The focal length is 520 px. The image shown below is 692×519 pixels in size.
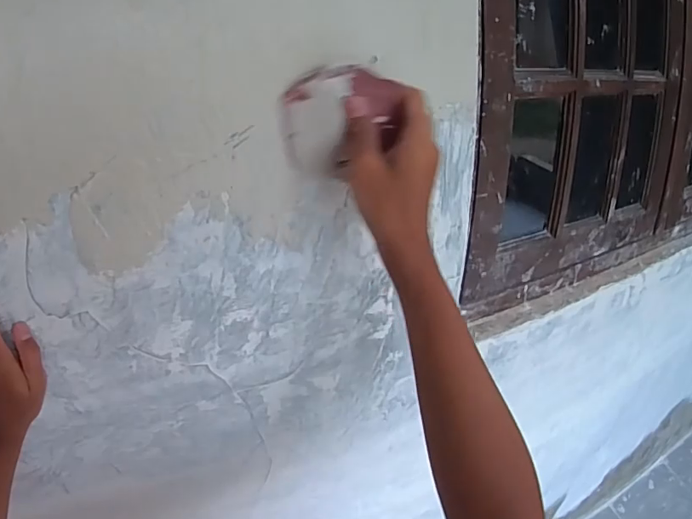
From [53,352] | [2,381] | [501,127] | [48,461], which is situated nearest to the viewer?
[2,381]

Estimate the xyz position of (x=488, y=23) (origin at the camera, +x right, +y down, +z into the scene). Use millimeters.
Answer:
(166, -244, 505)

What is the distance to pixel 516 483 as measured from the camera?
35.8 centimetres

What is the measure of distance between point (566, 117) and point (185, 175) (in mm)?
501

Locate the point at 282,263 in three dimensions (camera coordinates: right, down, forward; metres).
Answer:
(-0.058, 0.004, 0.476)

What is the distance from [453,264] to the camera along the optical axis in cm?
58.4

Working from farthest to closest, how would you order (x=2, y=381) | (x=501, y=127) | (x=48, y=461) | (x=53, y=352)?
(x=501, y=127) → (x=48, y=461) → (x=53, y=352) → (x=2, y=381)

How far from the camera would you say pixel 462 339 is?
1.242ft

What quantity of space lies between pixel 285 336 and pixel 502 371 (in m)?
0.382

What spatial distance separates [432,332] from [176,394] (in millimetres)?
272

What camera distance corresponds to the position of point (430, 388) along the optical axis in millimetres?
381

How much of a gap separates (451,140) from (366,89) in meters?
0.140

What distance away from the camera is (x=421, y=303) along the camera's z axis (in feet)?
1.226

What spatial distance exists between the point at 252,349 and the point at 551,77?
0.475 meters

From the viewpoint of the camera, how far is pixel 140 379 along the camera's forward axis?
0.461 m

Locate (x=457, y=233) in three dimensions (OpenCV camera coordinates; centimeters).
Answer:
(12.3, -2.8, 56.5)

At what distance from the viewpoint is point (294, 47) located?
1.271 feet

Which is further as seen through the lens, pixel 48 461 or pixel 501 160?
pixel 501 160

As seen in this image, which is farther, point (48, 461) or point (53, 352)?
point (48, 461)

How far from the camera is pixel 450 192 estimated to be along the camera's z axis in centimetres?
53.5

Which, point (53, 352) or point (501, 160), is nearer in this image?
point (53, 352)

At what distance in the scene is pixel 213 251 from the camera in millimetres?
436

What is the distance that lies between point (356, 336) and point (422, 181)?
228 millimetres
